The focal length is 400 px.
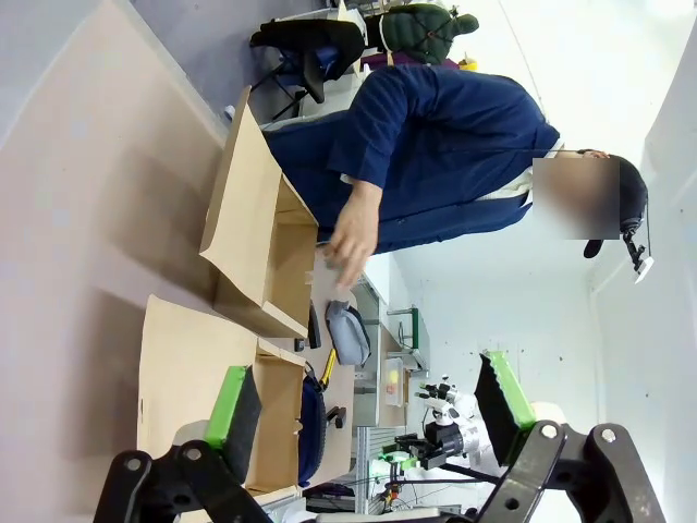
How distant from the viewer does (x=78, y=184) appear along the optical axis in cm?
34.3

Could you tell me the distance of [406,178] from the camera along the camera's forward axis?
0.81 meters

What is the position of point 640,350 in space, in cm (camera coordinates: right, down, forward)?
(211.5, 60.0, 226.2)

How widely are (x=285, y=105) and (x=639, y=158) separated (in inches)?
109.08

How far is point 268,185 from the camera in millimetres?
582

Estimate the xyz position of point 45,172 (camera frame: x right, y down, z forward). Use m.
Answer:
(-0.297, -0.093, 0.299)

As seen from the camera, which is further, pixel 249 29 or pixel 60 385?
pixel 249 29

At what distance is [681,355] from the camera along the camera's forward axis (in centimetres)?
174.4

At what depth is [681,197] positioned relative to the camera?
187.2cm

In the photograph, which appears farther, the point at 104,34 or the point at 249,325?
the point at 249,325

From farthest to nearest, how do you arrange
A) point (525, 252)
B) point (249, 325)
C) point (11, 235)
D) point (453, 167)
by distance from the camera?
point (525, 252), point (453, 167), point (249, 325), point (11, 235)

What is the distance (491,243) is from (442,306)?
0.76 m

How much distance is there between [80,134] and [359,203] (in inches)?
17.54

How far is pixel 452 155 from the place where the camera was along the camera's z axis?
772 millimetres

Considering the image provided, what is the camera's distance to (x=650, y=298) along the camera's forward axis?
2.22 m

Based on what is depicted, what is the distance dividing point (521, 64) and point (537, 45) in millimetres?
207

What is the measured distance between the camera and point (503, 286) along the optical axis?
3552 millimetres

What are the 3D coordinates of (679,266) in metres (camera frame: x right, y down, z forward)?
(2.101, -0.006, 1.883)

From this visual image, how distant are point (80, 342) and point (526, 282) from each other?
3.72 metres

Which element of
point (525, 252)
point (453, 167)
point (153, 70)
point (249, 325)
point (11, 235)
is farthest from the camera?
point (525, 252)

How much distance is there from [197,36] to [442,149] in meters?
1.58

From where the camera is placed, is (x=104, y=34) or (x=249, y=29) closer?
(x=104, y=34)

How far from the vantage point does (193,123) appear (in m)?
0.55
